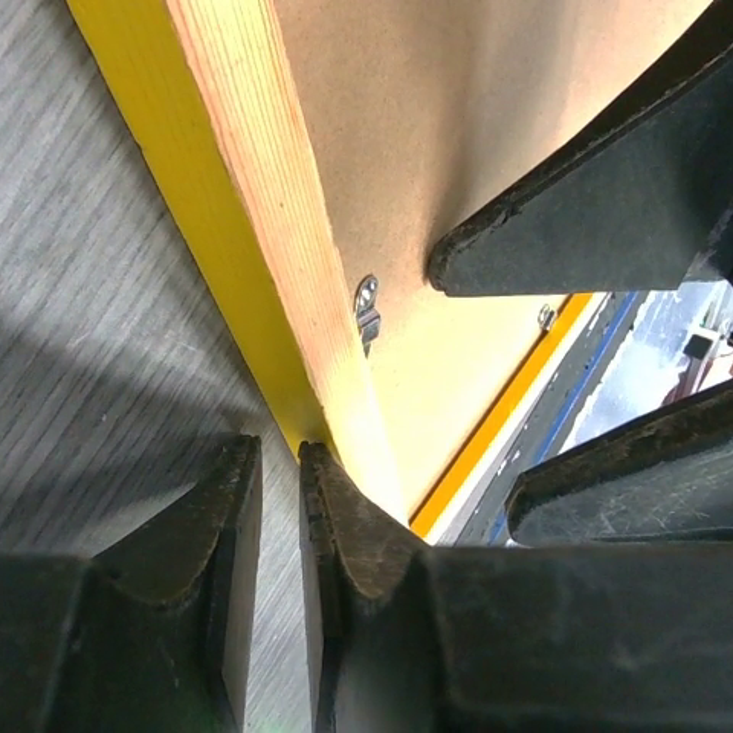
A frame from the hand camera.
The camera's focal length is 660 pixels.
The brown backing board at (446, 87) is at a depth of 13.9 cm.
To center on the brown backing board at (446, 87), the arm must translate right.
